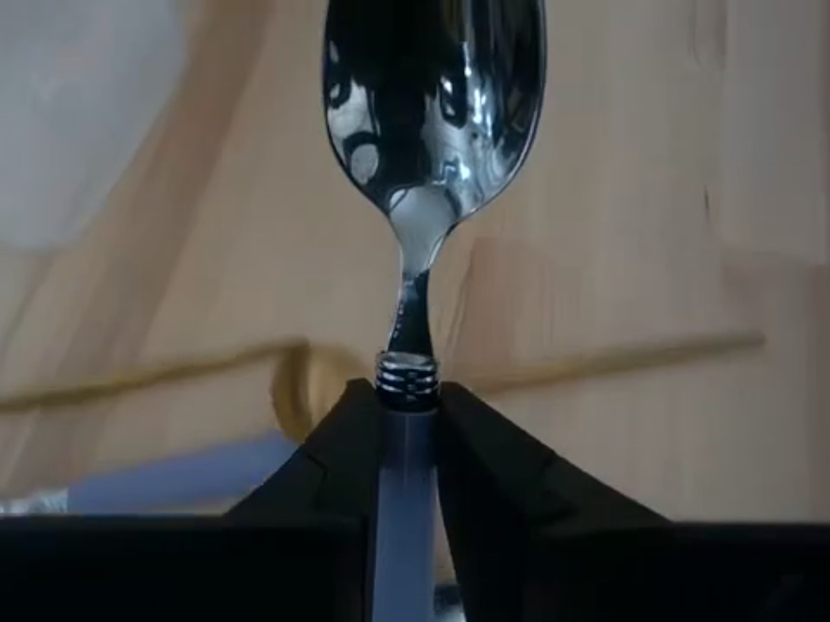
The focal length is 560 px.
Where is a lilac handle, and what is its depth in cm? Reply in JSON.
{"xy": [208, 475], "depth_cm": 18.5}
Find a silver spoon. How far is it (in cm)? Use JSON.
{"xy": [432, 61], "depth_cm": 8.6}
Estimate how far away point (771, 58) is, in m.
0.253
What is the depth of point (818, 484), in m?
0.189
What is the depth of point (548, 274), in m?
0.216
